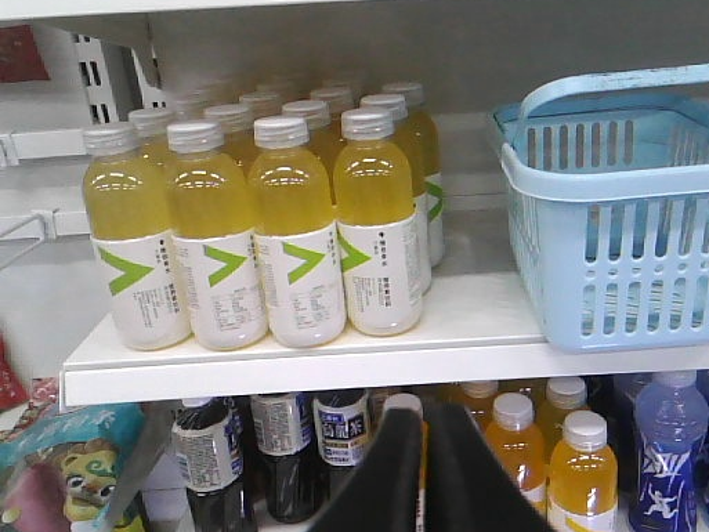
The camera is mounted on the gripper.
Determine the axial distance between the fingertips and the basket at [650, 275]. 36.0 centimetres or so.
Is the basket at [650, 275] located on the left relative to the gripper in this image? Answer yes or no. No.
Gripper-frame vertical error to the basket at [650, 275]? It's 10.6 centimetres down in the gripper's frame.
